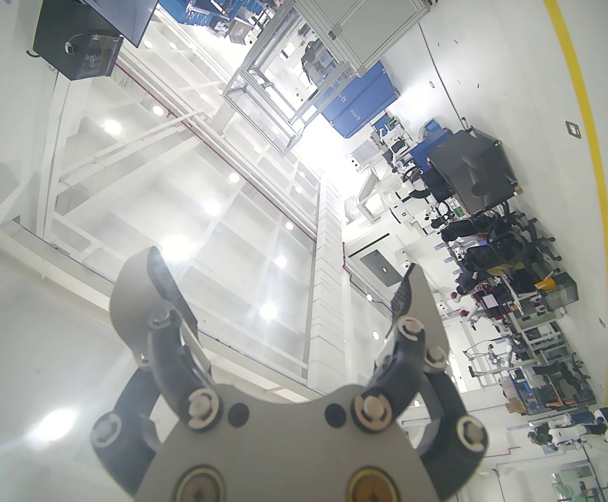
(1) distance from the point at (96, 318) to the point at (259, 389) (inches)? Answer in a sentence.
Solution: The actual distance between the point at (96, 318) and the point at (259, 389) is close to 80.6 in.
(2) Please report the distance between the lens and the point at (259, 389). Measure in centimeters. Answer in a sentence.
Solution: From the viewpoint of this photo, the point at (259, 389) is 291.0 cm away.
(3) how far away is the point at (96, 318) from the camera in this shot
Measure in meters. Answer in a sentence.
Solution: The point at (96, 318) is at a depth of 2.242 m.
